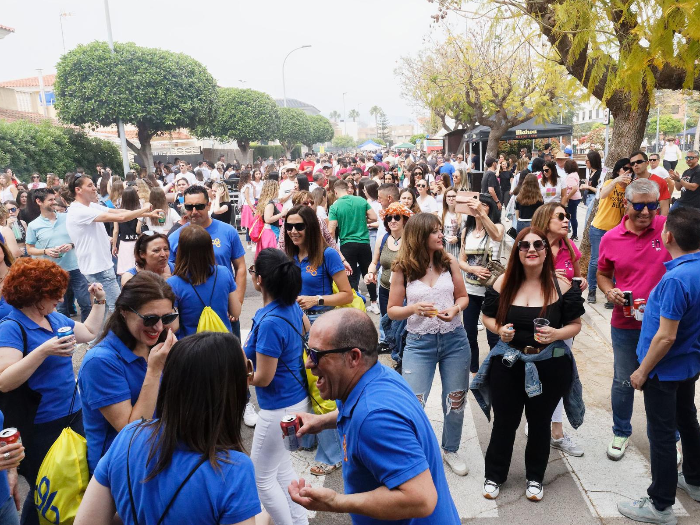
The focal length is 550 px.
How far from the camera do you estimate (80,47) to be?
31227mm

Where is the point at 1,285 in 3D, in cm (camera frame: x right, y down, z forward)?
(-202, 13, 332)

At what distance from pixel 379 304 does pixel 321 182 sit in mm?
5246

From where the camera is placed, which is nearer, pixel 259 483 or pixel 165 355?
pixel 165 355

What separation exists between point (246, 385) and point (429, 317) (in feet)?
7.22

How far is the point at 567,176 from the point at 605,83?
378 cm

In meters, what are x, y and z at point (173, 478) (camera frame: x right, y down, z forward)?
(-0.54, 0.66, 1.72)

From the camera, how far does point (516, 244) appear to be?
3.61 meters

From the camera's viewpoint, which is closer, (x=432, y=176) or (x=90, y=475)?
(x=90, y=475)

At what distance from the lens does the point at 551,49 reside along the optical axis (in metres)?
8.32

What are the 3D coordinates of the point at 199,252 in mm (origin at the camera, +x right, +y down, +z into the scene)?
(-1088, -75, 4057)

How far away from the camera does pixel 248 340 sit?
132 inches

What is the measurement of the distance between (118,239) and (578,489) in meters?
6.40

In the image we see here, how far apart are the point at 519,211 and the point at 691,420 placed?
15.9 ft

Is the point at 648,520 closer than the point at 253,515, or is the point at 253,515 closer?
the point at 253,515

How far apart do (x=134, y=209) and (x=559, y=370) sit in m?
5.84

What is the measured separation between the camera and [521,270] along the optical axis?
367cm

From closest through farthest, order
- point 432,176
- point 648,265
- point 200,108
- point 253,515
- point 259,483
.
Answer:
point 253,515 < point 259,483 < point 648,265 < point 432,176 < point 200,108

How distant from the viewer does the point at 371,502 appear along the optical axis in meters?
1.79

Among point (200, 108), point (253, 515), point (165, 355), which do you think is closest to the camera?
point (253, 515)

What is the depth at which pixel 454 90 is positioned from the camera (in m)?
23.4

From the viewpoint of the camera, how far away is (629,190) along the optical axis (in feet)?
13.5

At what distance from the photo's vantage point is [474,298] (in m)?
5.33
